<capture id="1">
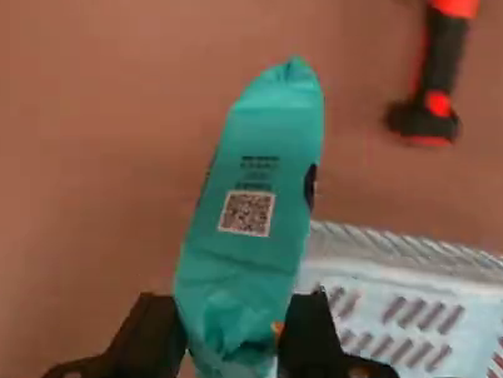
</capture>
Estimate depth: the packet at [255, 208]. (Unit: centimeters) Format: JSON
{"estimate_cm": 13.4}

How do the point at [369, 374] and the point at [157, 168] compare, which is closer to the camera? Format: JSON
{"estimate": "point at [369, 374]"}

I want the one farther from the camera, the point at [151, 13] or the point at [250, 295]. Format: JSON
{"estimate": "point at [151, 13]"}

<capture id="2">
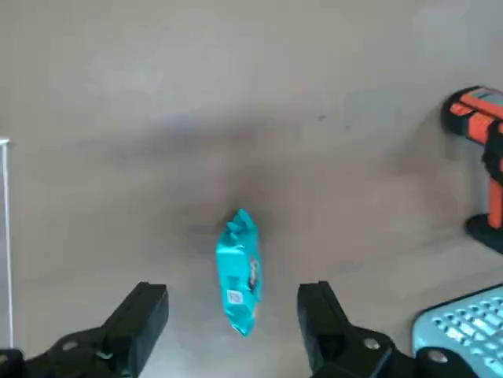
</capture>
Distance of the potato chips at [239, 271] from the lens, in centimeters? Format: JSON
{"estimate_cm": 30.6}

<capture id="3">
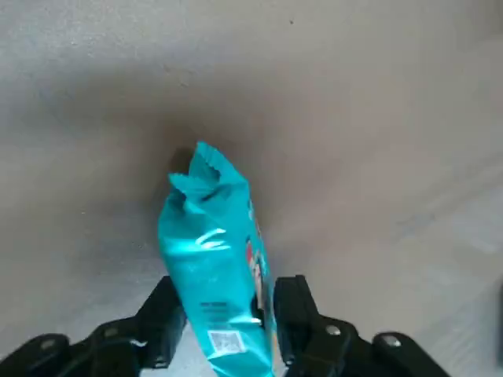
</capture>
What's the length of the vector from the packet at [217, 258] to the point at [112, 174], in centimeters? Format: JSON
{"estimate_cm": 6.6}

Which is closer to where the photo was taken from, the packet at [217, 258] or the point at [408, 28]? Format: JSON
{"estimate": "packet at [217, 258]"}

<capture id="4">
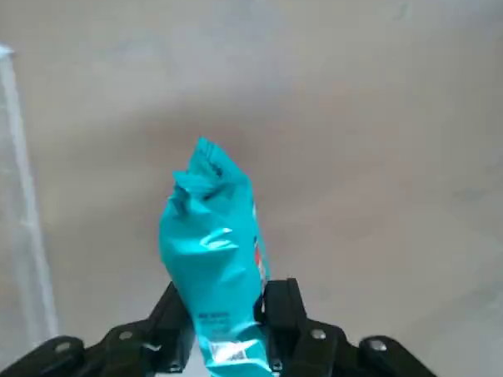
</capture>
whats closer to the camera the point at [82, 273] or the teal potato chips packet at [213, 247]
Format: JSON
{"estimate": "teal potato chips packet at [213, 247]"}

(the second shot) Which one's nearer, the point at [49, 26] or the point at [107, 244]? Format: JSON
{"estimate": "point at [49, 26]"}

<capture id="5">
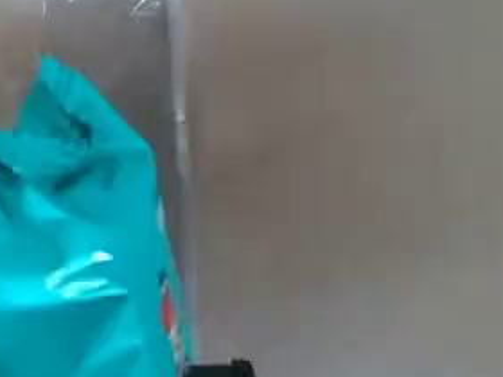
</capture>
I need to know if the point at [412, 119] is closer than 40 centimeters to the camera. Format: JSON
{"estimate": true}

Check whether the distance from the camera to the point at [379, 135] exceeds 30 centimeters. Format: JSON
{"estimate": false}

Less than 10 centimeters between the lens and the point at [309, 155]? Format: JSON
{"estimate": false}

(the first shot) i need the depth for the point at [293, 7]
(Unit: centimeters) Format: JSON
{"estimate_cm": 41.8}

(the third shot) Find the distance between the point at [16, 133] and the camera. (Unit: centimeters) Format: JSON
{"estimate_cm": 12.4}

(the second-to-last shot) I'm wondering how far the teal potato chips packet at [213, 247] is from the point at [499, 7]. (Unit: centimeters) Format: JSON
{"estimate_cm": 31.9}

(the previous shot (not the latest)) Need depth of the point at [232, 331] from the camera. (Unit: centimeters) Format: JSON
{"estimate_cm": 11.4}

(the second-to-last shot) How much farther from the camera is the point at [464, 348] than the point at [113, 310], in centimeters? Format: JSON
{"estimate_cm": 10.0}

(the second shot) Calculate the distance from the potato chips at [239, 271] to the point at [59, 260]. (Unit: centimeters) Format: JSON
{"estimate_cm": 19.0}

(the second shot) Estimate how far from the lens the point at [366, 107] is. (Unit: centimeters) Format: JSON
{"estimate_cm": 33.8}

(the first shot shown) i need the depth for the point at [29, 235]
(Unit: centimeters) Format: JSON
{"estimate_cm": 46.8}

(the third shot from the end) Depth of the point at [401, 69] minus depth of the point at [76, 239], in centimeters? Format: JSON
{"estimate_cm": 2.6}

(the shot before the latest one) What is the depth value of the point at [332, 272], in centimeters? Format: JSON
{"estimate_cm": 30.1}

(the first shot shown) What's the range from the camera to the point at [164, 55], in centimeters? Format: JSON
{"estimate_cm": 42.6}

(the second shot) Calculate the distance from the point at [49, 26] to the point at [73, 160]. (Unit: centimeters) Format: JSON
{"estimate_cm": 11.8}

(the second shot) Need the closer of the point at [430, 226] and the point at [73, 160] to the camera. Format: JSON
{"estimate": "point at [73, 160]"}

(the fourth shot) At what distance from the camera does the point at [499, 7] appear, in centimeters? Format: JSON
{"estimate_cm": 26.3}

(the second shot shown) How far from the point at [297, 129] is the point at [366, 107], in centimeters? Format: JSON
{"estimate_cm": 8.2}

